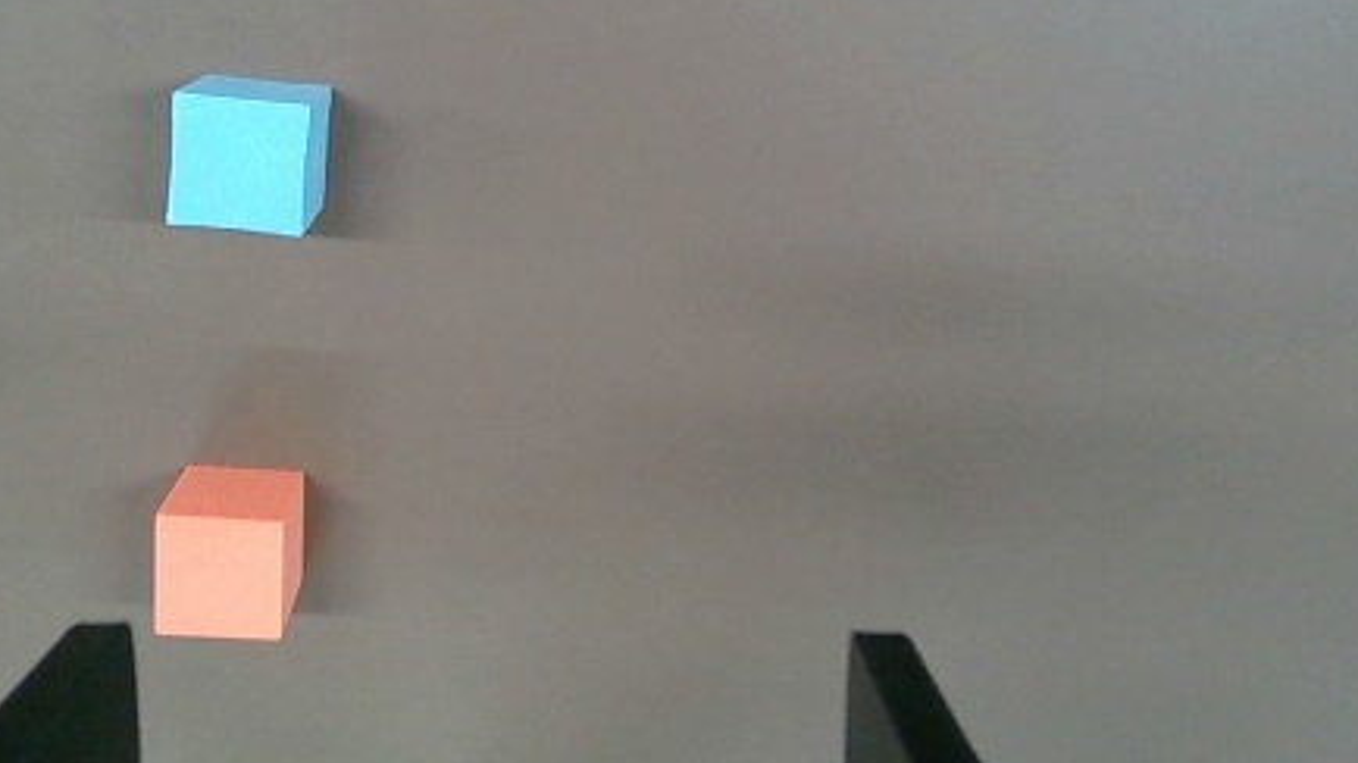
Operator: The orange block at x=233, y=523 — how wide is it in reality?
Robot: About 67 millimeters.
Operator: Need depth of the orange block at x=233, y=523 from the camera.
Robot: About 571 millimeters.
